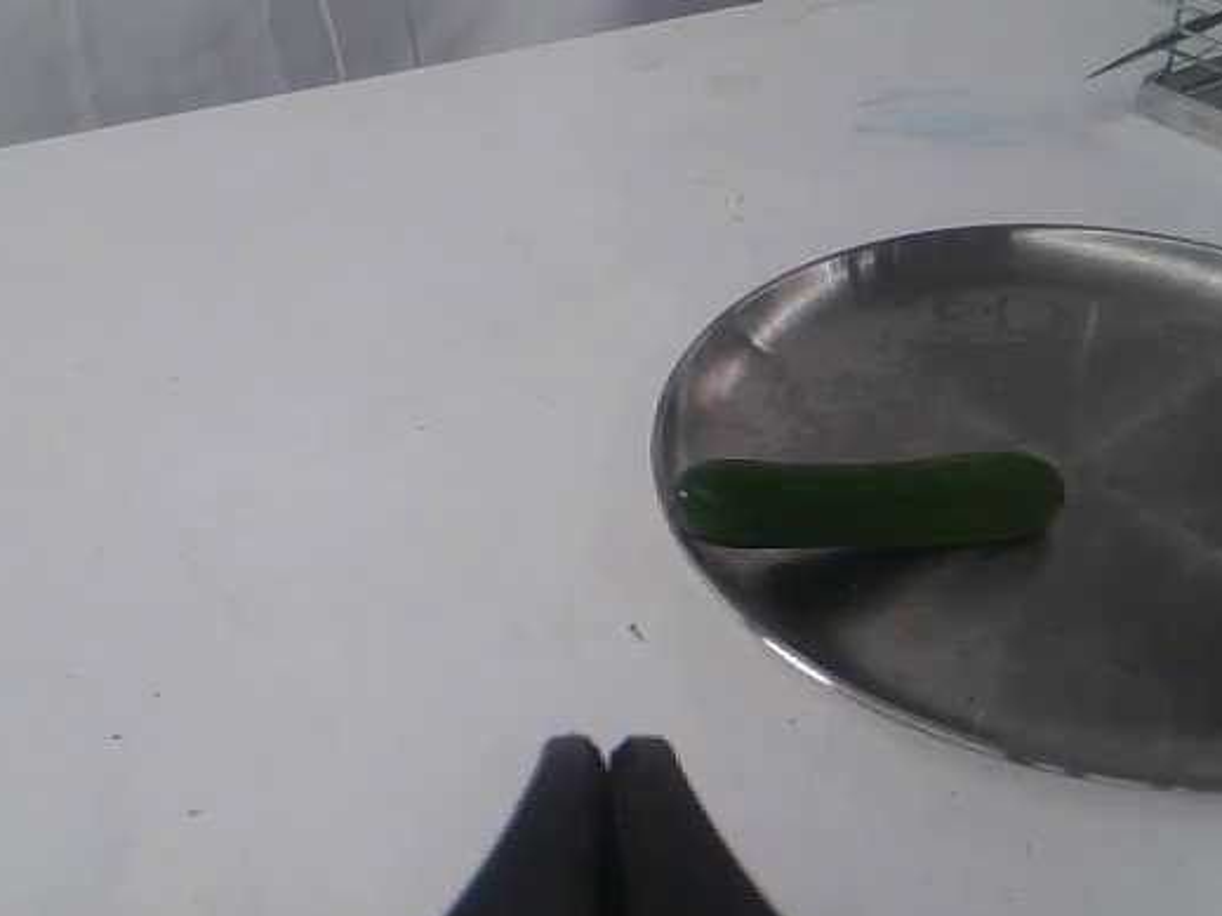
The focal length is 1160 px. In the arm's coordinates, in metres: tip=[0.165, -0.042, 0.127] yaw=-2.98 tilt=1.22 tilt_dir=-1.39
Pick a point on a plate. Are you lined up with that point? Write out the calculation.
Plate: pixel (1161, 641)
Spot straight below the gripper: below the picture
Gap right in the picture ≈ 0.138 m
Gap up in the picture ≈ 0.133 m
Picture right, in the arm's axes = (cos(yaw), sin(yaw)) = (cos(-2.98), sin(-2.98)) = (-0.987, -0.161)
Picture up, in the arm's axes = (-sin(yaw), cos(yaw)) = (0.161, -0.987)
Move = gap right × picture right + gap up × picture up = 0.138 × (-0.987, -0.161) + 0.133 × (0.161, -0.987) = (-0.115, -0.153) m
Goal = tip + move = (0.165, -0.042) + (-0.115, -0.153) = (0.050, -0.195) m
Distance to move = √((-0.115)² + (-0.153)²) = 0.191 m
Lined up (within 0.02 m)? 0.191 ≥ 0.02, so no
